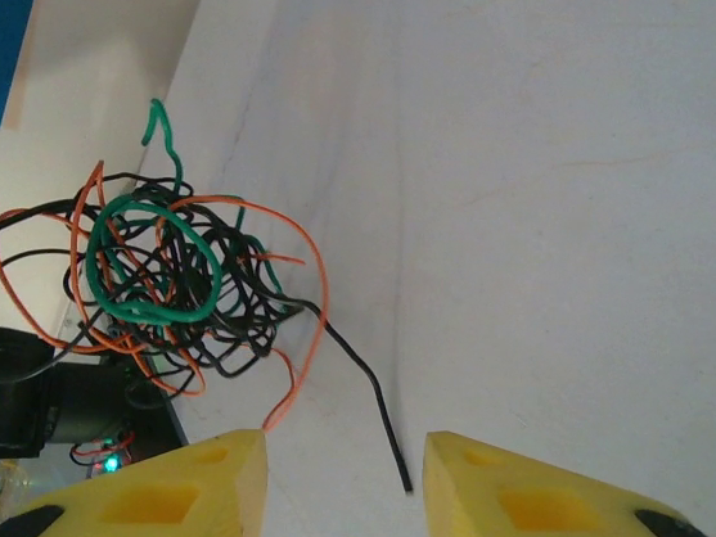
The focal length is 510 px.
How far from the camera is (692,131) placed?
0.15 m

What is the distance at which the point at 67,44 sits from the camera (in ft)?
1.76

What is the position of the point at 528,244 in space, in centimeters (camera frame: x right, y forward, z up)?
(5.9, 17.8, 0.8)

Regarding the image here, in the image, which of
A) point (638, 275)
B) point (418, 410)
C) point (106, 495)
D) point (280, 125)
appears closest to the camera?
point (106, 495)

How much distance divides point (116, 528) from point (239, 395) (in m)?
0.25

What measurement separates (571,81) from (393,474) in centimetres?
16.1

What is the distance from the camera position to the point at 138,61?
582mm

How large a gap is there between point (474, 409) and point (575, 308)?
0.05m

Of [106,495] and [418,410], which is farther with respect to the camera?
[418,410]

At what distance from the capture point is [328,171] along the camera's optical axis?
0.907 ft

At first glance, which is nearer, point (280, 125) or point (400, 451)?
point (400, 451)

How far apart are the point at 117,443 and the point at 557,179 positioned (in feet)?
1.20

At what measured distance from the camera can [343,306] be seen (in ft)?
0.81

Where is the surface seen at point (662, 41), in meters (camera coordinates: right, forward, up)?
(0.094, 0.159, 0.070)

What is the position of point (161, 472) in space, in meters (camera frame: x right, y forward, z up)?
(-0.029, 0.072, -0.030)

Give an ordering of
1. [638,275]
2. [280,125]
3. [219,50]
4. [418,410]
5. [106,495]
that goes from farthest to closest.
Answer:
1. [219,50]
2. [280,125]
3. [418,410]
4. [638,275]
5. [106,495]

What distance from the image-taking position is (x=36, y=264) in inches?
24.25

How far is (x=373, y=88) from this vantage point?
0.858 feet

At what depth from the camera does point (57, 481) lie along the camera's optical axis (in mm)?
538

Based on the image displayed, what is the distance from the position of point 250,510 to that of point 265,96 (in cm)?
31.6

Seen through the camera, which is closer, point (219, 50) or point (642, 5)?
point (642, 5)

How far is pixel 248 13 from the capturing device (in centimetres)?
40.0
